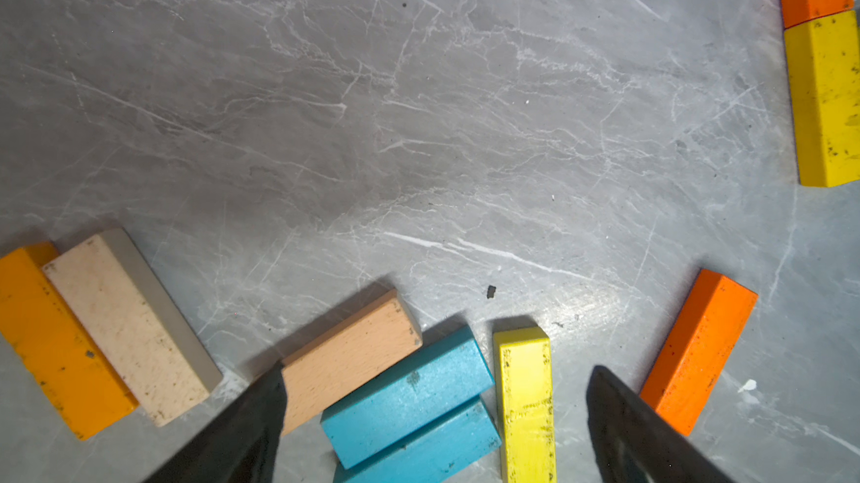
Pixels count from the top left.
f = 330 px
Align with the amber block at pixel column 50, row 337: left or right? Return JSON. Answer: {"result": "left"}
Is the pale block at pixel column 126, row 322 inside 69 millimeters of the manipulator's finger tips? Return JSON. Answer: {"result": false}
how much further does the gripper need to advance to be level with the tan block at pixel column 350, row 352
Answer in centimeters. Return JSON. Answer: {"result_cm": 5.5}
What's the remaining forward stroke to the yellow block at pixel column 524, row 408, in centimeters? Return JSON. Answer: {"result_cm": 5.2}
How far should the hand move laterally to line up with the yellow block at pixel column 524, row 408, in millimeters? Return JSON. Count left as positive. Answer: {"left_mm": -47}
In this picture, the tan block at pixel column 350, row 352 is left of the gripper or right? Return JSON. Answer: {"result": "left"}
